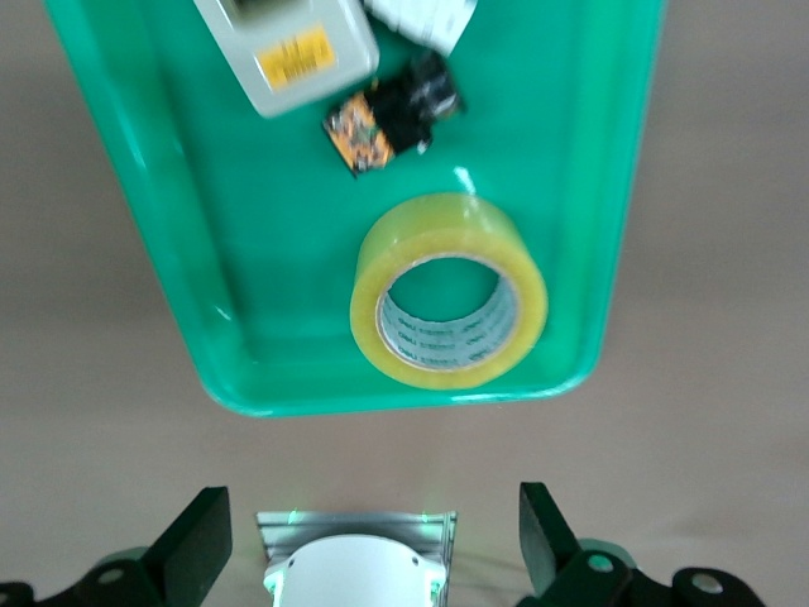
- The yellow roll at pixel (453, 354) is to the right of the end effector, true?
- Yes
- Side offset from my fingertips to the green tray at pixel (254, 218)? Measure in cm.
- Measured left/right from the fingertips, the green tray at pixel (254, 218) sits 8.1cm to the left.
- Tell me how much farther the gripper must advance to line up with the yellow roll at pixel (453, 354). Measure in cm.
- Measured along the approach axis, the fingertips are short of the yellow roll at pixel (453, 354) by 14.8cm.
